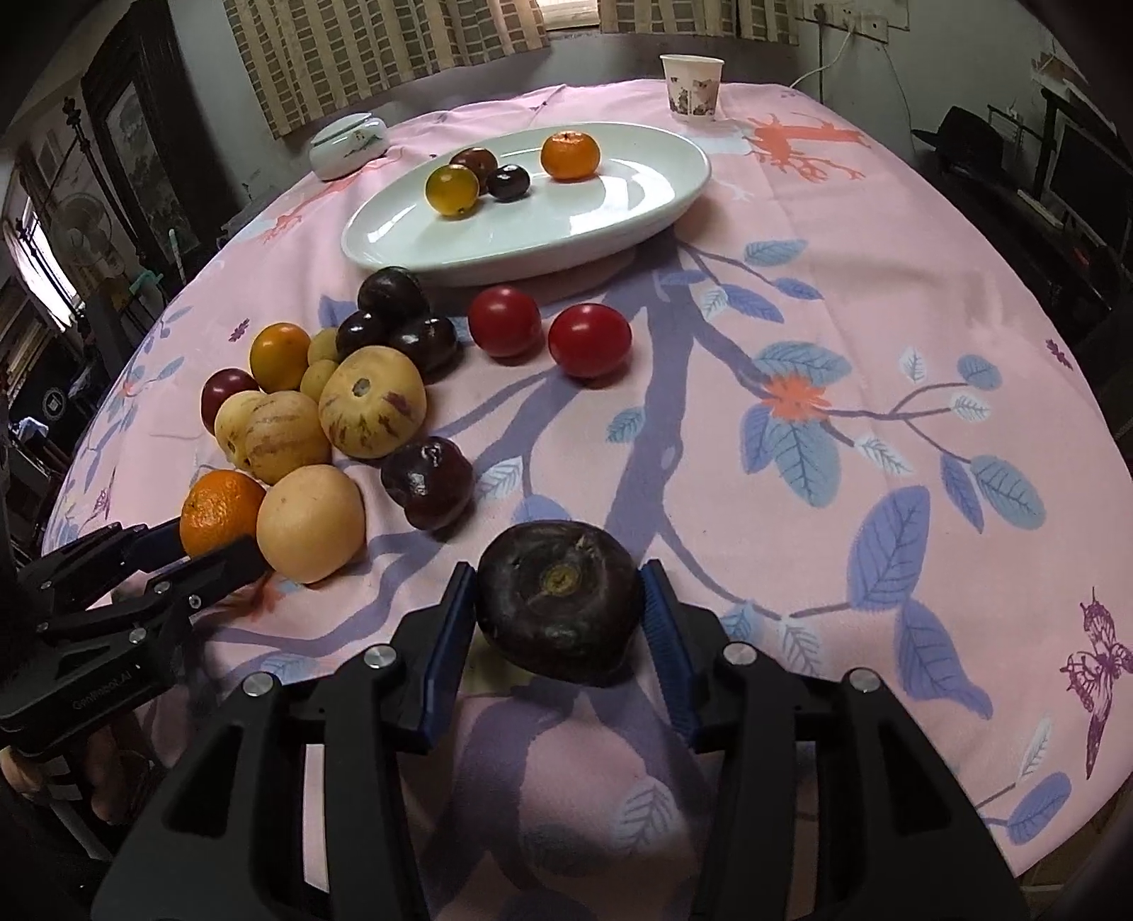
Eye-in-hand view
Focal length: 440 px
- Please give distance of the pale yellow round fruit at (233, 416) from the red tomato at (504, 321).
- 5.3 inches
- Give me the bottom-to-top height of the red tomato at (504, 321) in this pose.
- 1.1 inches
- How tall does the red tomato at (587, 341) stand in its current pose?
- 1.0 inches
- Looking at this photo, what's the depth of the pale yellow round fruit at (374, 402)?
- 5.9 inches
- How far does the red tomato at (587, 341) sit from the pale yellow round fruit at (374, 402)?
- 3.2 inches
